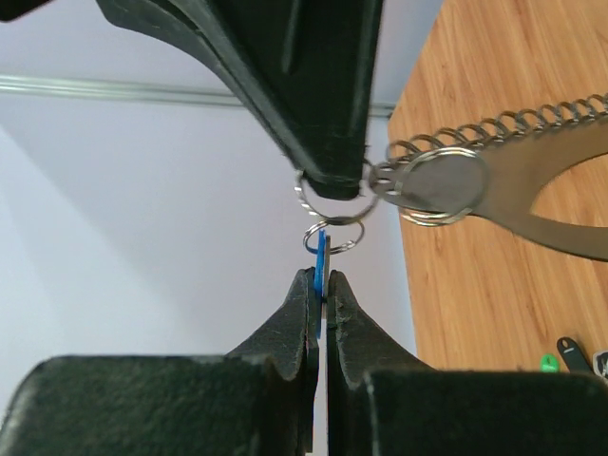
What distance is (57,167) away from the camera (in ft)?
2.700

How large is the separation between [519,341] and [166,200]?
0.659m

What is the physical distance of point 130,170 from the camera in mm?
840

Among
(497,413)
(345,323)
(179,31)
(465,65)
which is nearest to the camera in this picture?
(497,413)

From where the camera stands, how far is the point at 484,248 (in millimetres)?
514

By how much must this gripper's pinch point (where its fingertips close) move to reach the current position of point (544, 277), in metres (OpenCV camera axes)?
(0.236, 0.031, 0.249)

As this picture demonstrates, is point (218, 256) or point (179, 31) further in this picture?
point (218, 256)

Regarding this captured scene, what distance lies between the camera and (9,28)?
765mm

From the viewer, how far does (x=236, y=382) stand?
1.29 inches

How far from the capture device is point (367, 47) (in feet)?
0.379

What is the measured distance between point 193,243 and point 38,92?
18.62 inches

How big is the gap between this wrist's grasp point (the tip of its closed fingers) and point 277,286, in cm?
63.5

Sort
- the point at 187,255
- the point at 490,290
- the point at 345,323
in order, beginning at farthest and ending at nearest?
the point at 187,255, the point at 490,290, the point at 345,323

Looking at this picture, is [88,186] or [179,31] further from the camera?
[88,186]

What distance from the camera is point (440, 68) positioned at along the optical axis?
660 millimetres

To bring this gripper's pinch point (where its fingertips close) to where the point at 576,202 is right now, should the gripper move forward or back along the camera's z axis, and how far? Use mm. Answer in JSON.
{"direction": "forward", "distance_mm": 213}

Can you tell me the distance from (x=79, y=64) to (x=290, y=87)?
90.3 centimetres

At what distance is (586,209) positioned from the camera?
13.71 inches

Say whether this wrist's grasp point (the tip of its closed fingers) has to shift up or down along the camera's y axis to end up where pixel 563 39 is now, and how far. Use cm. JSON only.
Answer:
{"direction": "up", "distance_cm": 20.3}

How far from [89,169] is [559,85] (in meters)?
0.804

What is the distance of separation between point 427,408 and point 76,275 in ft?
2.701

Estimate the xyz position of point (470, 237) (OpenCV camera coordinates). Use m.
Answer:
(0.228, 0.012, 0.548)

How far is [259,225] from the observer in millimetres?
824

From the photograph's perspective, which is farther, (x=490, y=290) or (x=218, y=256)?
(x=218, y=256)

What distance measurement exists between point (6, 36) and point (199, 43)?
2.867ft

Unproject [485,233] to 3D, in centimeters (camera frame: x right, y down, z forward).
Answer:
(23.3, 0.7, 51.2)

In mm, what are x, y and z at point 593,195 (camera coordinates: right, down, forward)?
(252, -29, 342)
